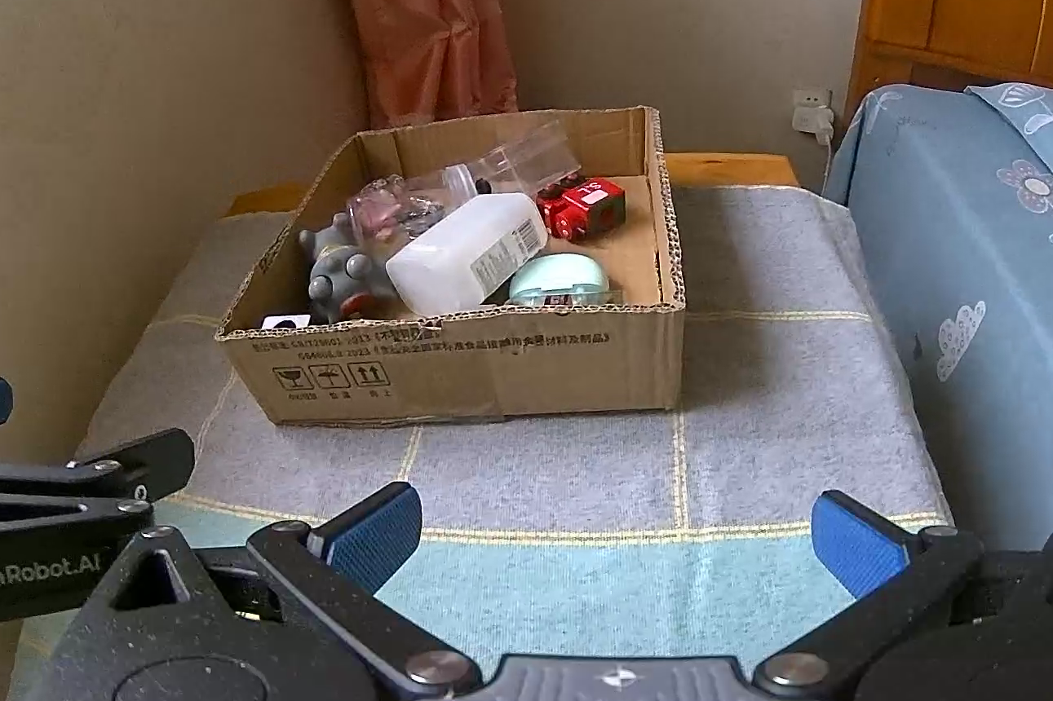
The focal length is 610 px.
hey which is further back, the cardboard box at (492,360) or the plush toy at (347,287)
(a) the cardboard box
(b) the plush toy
b
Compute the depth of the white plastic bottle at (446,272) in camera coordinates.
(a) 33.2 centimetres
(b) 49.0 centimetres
a
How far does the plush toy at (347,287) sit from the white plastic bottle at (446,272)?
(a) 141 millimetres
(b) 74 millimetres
b
